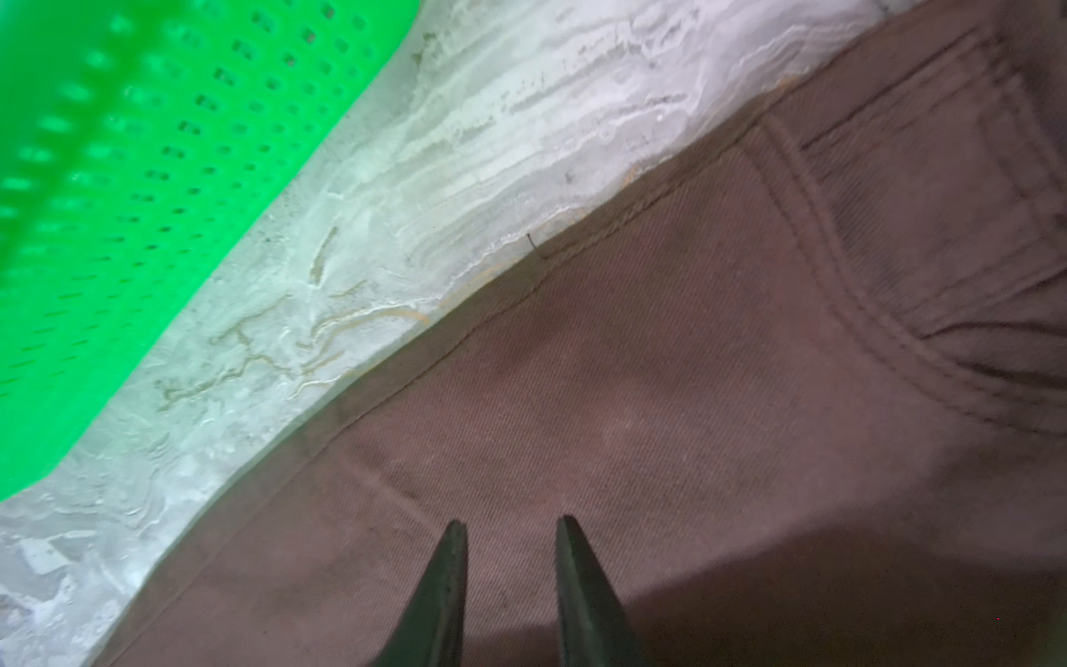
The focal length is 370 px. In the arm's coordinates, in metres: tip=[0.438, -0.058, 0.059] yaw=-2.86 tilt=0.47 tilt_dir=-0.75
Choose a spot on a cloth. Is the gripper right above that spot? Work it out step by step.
Cloth: pixel (761, 373)
Spot straight below the gripper: (532, 471)
Offset right in the picture ~ 0.068 m
Offset up in the picture ~ 0.037 m
Picture right, in the arm's axes = (cos(yaw), sin(yaw)) = (cos(-2.86), sin(-2.86)) = (-0.961, -0.278)
Picture up, in the arm's axes = (-sin(yaw), cos(yaw)) = (0.278, -0.961)
Move = offset right * picture right + offset up * picture up = 0.068 * (-0.961, -0.278) + 0.037 * (0.278, -0.961) = (-0.055, -0.054) m
Goal = tip + move = (0.438, -0.058) + (-0.055, -0.054) = (0.383, -0.112) m
Length of the move = sqrt((-0.055)**2 + (-0.054)**2) = 0.077 m
Lined up (within 0.02 m)? 0.077 >= 0.02, so no
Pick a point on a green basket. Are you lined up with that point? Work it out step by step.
Green basket: pixel (172, 107)
Spot straight below the gripper: (532, 471)
Offset right in the picture ~ -0.067 m
Offset up in the picture ~ 0.095 m
Picture right, in the arm's axes = (cos(yaw), sin(yaw)) = (cos(-2.86), sin(-2.86)) = (-0.961, -0.278)
Picture up, in the arm's axes = (-sin(yaw), cos(yaw)) = (0.278, -0.961)
Move = offset right * picture right + offset up * picture up = -0.067 * (-0.961, -0.278) + 0.095 * (0.278, -0.961) = (0.091, -0.073) m
Goal = tip + move = (0.438, -0.058) + (0.091, -0.073) = (0.529, -0.131) m
Length of the move = sqrt(0.091**2 + (-0.073)**2) = 0.117 m
Lined up (within 0.02 m)? 0.117 >= 0.02, so no
